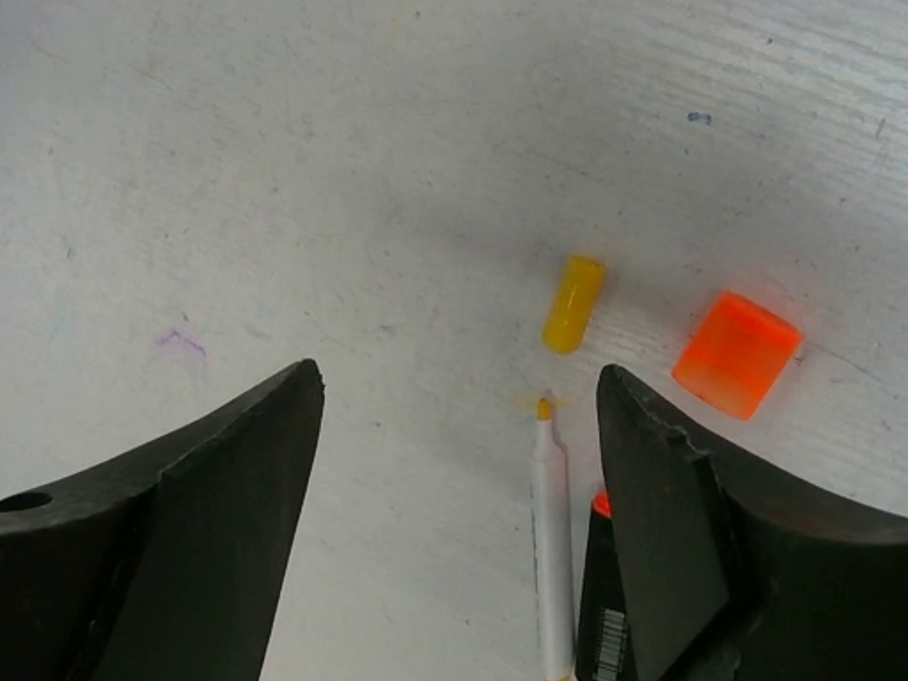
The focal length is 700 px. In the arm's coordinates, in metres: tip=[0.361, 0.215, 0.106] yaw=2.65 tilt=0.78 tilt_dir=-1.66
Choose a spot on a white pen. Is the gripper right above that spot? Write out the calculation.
White pen: at (550, 465)
Going straight down, the gripper lands at: (560, 309)
Error right in the picture ~ -0.002 m
Error up in the picture ~ -0.056 m
Picture right, in the arm's axes = (cos(yaw), sin(yaw)) = (cos(2.65), sin(2.65)) = (-0.882, 0.472)
Picture up, in the arm's axes = (-sin(yaw), cos(yaw)) = (-0.472, -0.882)
Move = error right * picture right + error up * picture up = -0.002 * (-0.882, 0.472) + (-0.056) * (-0.472, -0.882) = (0.028, 0.048) m
Goal = tip + move = (0.361, 0.215) + (0.028, 0.048) = (0.389, 0.263) m
Length of the move = sqrt(0.028**2 + 0.048**2) = 0.056 m
Lined up (within 0.02 m)? 0.056 >= 0.02, so no
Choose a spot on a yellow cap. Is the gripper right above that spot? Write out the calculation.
Yellow cap: at (582, 279)
Going straight down, the gripper lands at: (560, 309)
Error right in the picture ~ 0.008 m
Error up in the picture ~ 0.011 m
Picture right, in the arm's axes = (cos(yaw), sin(yaw)) = (cos(2.65), sin(2.65)) = (-0.882, 0.472)
Picture up, in the arm's axes = (-sin(yaw), cos(yaw)) = (-0.472, -0.882)
Move = error right * picture right + error up * picture up = 0.008 * (-0.882, 0.472) + 0.011 * (-0.472, -0.882) = (-0.012, -0.006) m
Goal = tip + move = (0.361, 0.215) + (-0.012, -0.006) = (0.349, 0.209) m
Length of the move = sqrt((-0.012)**2 + (-0.006)**2) = 0.013 m
Lined up (within 0.02 m)? 0.013 < 0.02, so yes
